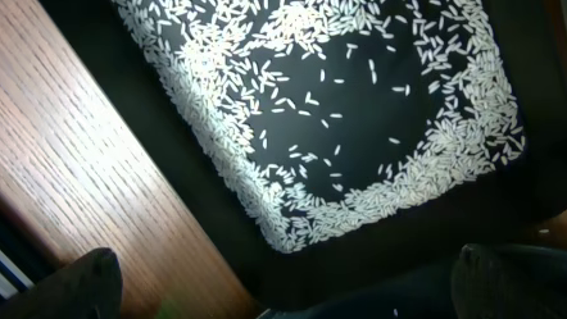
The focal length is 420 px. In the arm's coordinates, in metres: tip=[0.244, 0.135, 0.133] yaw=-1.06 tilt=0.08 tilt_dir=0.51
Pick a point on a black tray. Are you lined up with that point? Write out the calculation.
Black tray: at (517, 196)
Spot straight below the gripper: (288, 89)
Offset right in the image ≈ 0.126 m
Offset up in the image ≈ -0.055 m
Image right, in the arm's axes = (cos(yaw), sin(yaw)) = (cos(-1.06), sin(-1.06)) = (0.489, -0.872)
Image up, in the arm's axes = (-sin(yaw), cos(yaw)) = (0.872, 0.489)
Move = offset right * image right + offset up * image up = 0.126 * (0.489, -0.872) + (-0.055) * (0.872, 0.489) = (0.014, -0.137) m
New position = tip + move = (0.244, 0.135) + (0.014, -0.137) = (0.258, -0.002) m
Length of the move = sqrt(0.014^2 + (-0.137)^2) = 0.138 m
Lined up (within 0.02 m)? 0.138 >= 0.02, so no
